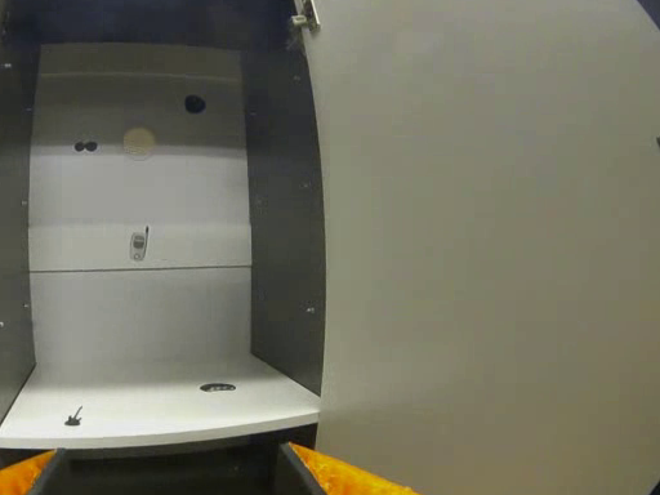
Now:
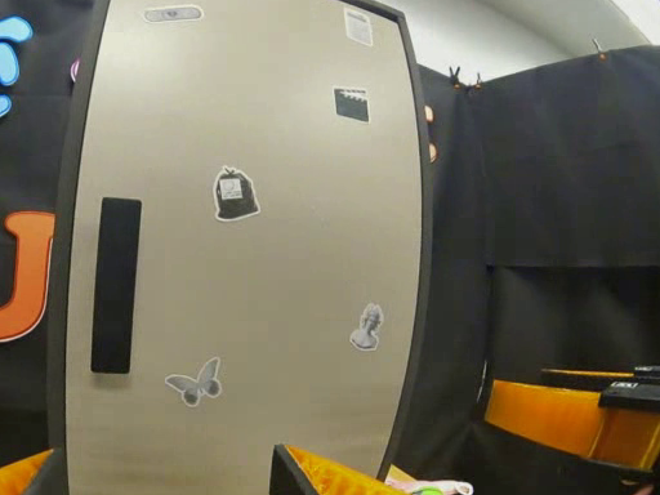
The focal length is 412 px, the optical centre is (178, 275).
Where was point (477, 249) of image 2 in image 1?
hidden
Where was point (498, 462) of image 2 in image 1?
hidden
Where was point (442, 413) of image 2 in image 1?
hidden
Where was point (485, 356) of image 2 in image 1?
hidden
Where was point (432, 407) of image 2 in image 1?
hidden
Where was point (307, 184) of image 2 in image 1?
moved
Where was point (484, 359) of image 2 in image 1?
hidden
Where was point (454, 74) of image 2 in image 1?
hidden
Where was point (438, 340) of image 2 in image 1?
hidden
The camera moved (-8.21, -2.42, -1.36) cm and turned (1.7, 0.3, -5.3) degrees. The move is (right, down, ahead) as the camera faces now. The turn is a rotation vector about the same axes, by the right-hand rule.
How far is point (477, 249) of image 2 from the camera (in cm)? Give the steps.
Match in image 1: hidden, so can't triangulate
Depth by eye ≈ 82.6 cm
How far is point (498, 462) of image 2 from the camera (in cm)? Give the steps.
Match in image 1: hidden, so can't triangulate
Depth by eye ≈ 75.5 cm
